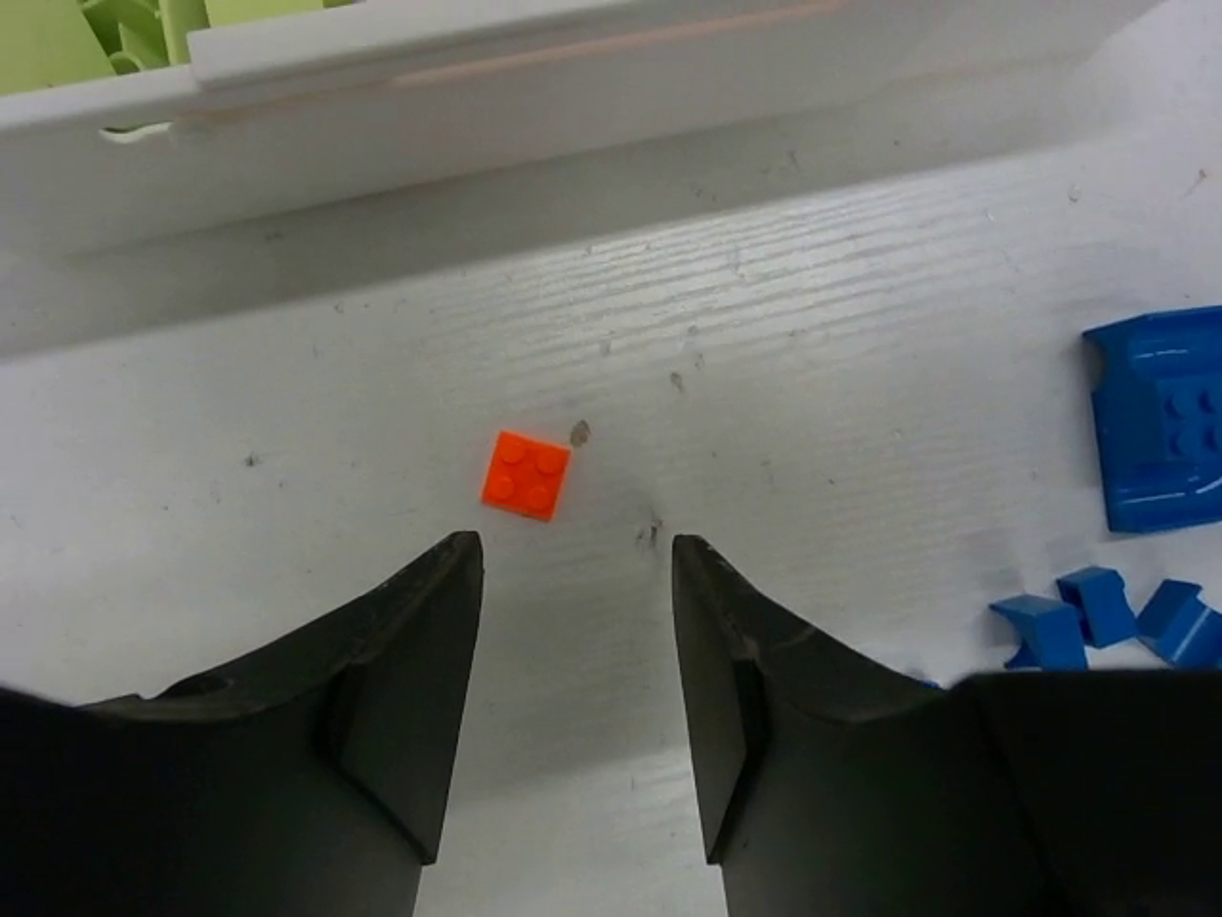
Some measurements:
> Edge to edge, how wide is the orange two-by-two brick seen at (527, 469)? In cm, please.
1.6
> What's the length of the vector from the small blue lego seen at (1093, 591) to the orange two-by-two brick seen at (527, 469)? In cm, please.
12.9
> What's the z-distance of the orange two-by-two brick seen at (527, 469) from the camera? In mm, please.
161
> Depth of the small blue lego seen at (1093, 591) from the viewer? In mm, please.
166
